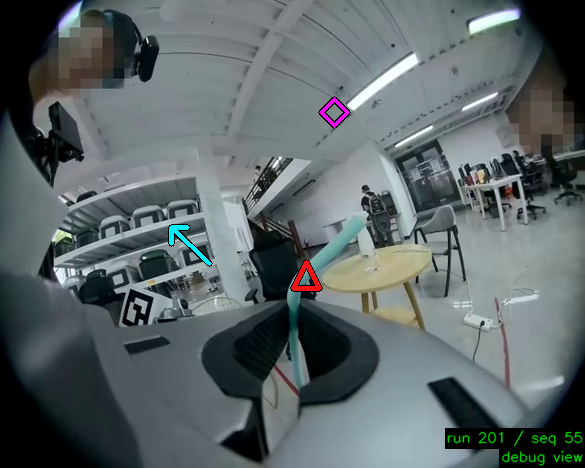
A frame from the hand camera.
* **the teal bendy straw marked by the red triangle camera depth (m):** 0.1
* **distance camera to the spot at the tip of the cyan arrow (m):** 1.0
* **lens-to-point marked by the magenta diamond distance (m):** 2.1
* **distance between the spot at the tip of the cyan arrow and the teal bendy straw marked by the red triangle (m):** 1.5
